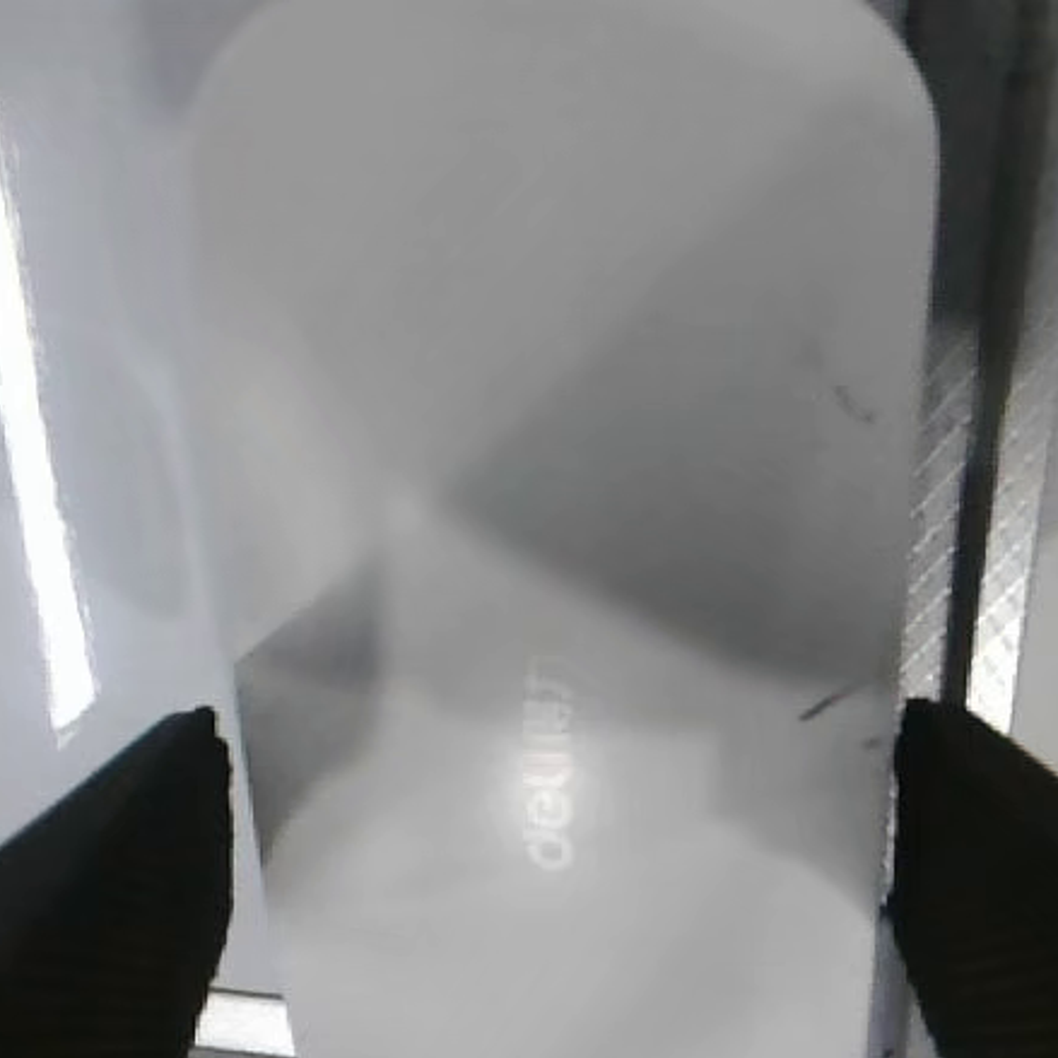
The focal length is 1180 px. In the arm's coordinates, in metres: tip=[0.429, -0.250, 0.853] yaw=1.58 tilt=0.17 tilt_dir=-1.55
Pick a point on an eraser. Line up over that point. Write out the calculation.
Eraser: at (562, 555)
Spot straight below the gripper: (555, 782)
Error right in the image ≈ 0.001 m
Error up in the image ≈ 0.031 m
Image right, in the arm's axes = (cos(yaw), sin(yaw)) = (cos(1.58), sin(1.58)) = (-0.009, 1.000)
Image up, in the arm's axes = (-sin(yaw), cos(yaw)) = (-1.000, -0.009)
Move = error right × image right + error up × image up = 0.001 × (-0.009, 1.000) + 0.031 × (-1.000, -0.009) = (-0.031, 0.001) m
Target = tip + move = (0.429, -0.250) + (-0.031, 0.001) = (0.398, -0.249) m
Distance to move = √((-0.031)² + 0.001²) = 0.031 m
Lined up before moving (within 0.02 m)? 0.031 ≥ 0.02, so no
